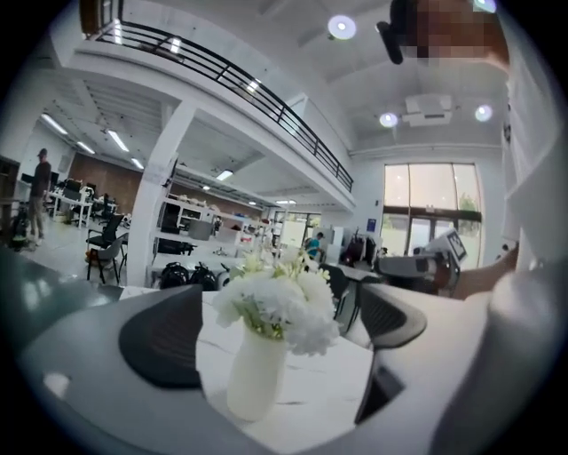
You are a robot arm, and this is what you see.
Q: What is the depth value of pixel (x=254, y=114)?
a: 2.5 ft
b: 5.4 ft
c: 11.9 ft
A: b
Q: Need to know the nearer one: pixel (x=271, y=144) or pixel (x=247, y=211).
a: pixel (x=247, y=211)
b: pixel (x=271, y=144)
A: b
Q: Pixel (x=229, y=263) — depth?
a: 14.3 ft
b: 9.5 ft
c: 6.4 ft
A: c
